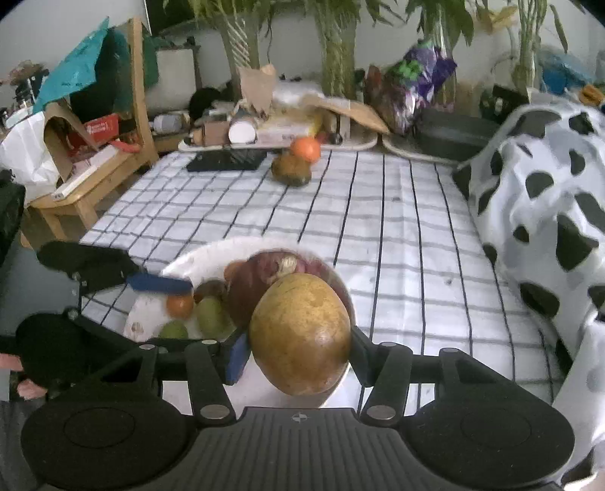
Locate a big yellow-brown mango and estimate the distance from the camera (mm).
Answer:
[300, 332], 109 mm

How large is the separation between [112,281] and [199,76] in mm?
1117

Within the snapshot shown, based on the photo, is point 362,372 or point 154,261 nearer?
point 362,372

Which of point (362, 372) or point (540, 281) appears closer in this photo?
point (362, 372)

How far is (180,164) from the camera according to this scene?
1.667ft

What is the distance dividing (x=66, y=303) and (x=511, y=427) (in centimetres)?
21.3

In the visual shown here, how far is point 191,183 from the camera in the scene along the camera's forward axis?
448mm

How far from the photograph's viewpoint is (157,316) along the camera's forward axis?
0.799 ft

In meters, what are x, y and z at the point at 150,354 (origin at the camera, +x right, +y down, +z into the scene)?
(-0.048, 0.030, 0.080)

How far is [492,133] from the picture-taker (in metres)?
0.357

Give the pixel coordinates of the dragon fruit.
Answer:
(264, 279)

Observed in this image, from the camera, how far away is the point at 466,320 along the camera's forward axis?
0.226 m

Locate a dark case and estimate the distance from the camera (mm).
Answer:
[450, 133], 370 mm

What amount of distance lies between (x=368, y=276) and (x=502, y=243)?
0.175 meters

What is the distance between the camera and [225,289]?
25.3 cm

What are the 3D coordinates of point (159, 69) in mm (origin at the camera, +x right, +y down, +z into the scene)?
(-517, -721, 776)

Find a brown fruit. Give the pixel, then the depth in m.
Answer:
(290, 170), 0.387 m

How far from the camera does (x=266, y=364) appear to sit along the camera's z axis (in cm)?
11.5

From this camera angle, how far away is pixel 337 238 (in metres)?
0.320

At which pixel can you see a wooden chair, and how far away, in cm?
[106,179], 69.0 cm
